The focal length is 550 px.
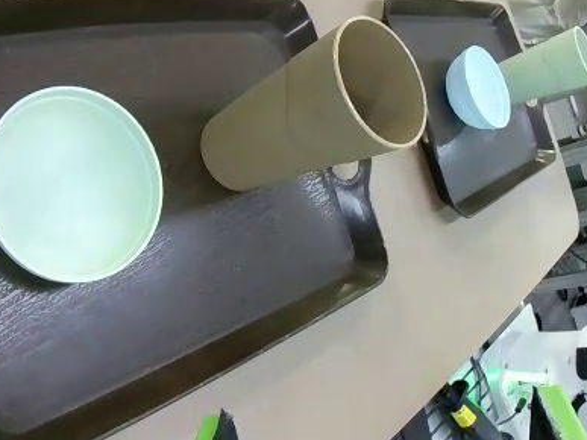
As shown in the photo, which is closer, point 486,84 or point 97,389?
point 97,389

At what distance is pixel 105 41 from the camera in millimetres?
395

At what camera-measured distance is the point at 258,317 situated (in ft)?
1.497

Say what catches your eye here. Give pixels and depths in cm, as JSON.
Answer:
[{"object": "mint bowl", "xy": [72, 205], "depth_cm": 34.2}]

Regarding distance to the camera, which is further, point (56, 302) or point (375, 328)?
point (375, 328)

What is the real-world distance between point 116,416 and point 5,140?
7.59 inches

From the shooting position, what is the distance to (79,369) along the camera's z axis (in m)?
0.336

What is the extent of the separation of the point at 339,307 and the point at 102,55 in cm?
30.1

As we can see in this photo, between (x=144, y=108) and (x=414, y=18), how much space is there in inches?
18.27

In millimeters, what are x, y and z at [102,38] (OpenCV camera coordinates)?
(-150, -137, 393)

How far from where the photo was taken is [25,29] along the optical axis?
0.344 metres

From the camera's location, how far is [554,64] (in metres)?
0.666

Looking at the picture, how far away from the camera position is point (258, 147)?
0.387m

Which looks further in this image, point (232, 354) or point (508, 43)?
point (508, 43)

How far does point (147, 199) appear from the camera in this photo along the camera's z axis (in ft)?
1.209

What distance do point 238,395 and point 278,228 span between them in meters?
0.151

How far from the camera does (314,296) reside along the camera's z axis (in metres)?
0.505

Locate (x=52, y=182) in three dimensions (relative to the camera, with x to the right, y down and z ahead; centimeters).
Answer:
(-15.8, -2.3, 33.5)
